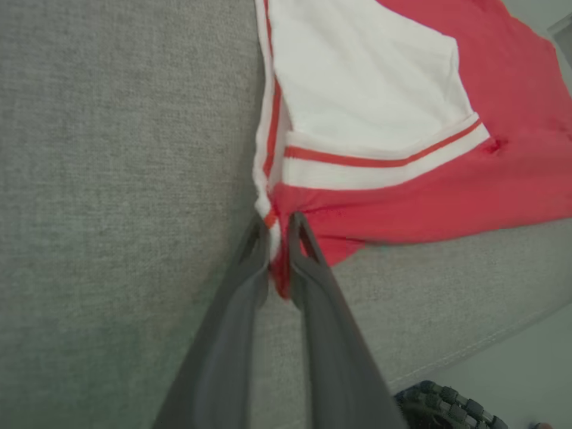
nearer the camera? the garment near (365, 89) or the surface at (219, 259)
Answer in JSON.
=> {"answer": "surface at (219, 259)"}
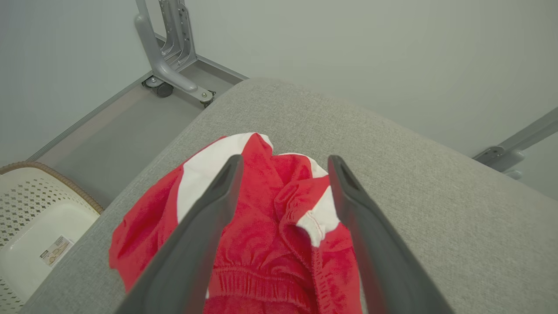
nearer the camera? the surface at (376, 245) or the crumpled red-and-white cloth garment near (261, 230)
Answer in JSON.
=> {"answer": "surface at (376, 245)"}
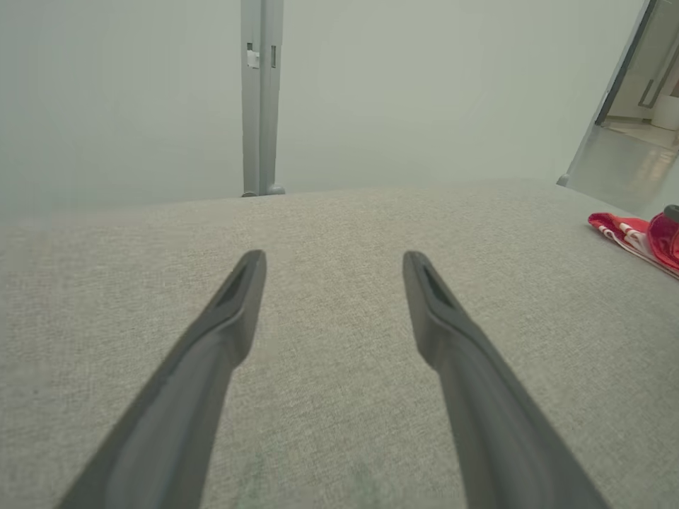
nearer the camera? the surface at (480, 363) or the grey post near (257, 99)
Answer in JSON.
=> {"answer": "surface at (480, 363)"}
